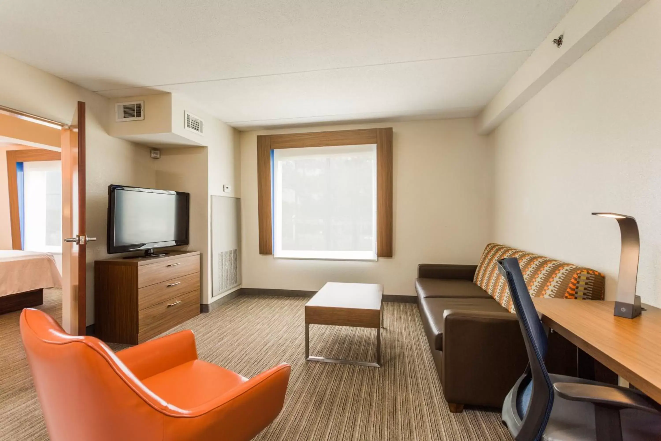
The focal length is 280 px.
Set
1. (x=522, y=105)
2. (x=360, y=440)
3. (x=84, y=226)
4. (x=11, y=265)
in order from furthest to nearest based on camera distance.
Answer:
(x=11, y=265) > (x=522, y=105) > (x=84, y=226) > (x=360, y=440)

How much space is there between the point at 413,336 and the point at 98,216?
3.44m

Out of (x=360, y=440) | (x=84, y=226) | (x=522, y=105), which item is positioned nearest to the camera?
(x=360, y=440)

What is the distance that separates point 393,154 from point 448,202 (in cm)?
100

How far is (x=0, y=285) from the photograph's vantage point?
3424mm

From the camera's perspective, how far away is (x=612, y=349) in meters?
0.97

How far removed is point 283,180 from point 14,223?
4.84m

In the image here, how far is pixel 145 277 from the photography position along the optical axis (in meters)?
2.73

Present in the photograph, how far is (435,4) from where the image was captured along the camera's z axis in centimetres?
175

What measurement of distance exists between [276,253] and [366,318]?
234 cm

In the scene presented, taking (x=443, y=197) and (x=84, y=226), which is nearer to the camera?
(x=84, y=226)

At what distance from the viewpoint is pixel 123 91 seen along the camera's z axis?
295cm

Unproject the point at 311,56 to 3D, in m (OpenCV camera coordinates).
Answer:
(-0.15, -1.34, 2.31)

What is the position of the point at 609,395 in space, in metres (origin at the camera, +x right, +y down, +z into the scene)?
(0.79, 0.49, 0.80)

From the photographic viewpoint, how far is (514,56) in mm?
2324

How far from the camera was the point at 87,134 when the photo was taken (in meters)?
2.84

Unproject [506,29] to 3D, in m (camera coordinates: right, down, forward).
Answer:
(1.24, -1.34, 1.98)

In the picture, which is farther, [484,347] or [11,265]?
[11,265]

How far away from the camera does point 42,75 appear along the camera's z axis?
2504 mm

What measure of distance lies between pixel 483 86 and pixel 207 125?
3191mm

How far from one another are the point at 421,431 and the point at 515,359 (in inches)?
26.4

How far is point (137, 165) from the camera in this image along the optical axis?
136 inches

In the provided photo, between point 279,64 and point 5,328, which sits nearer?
point 279,64
